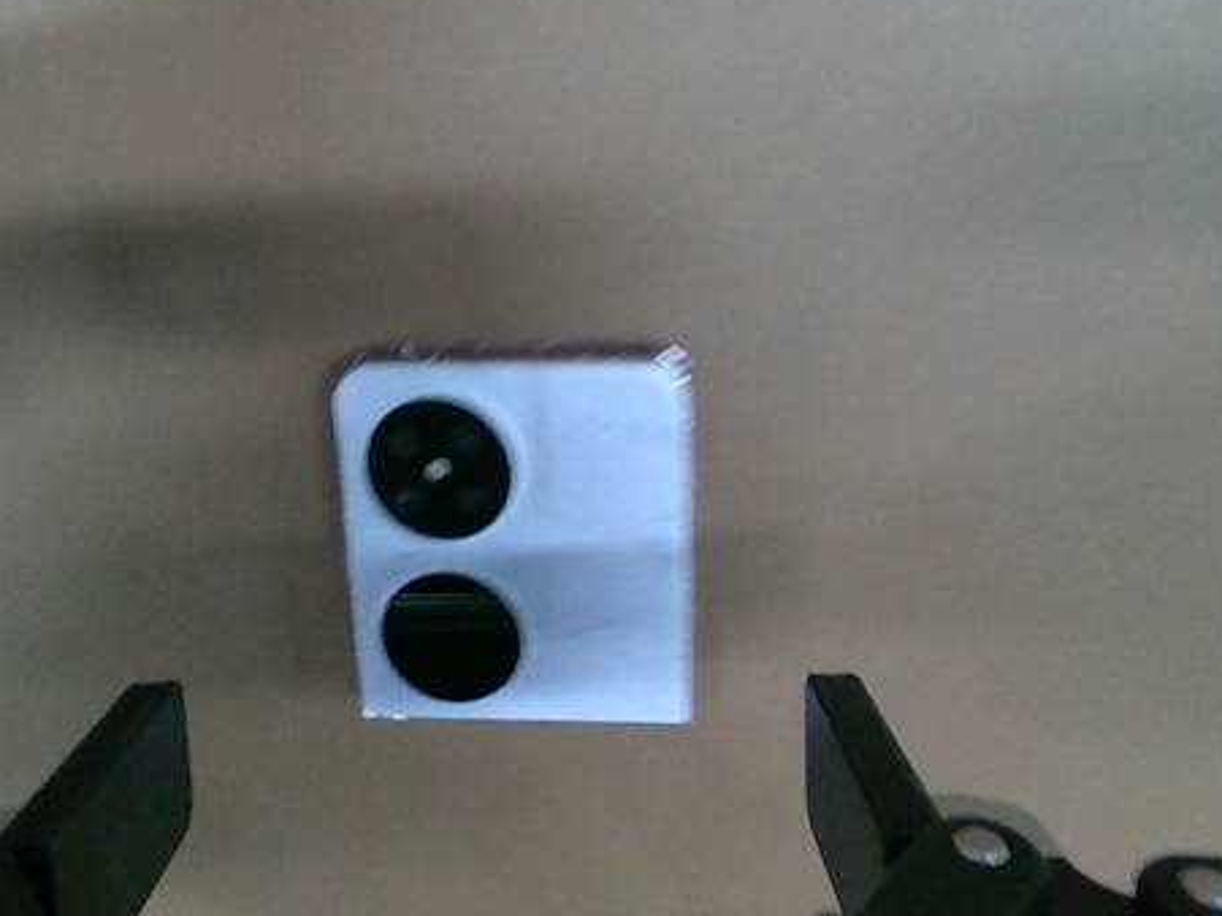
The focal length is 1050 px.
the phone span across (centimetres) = 7
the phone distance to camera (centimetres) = 22
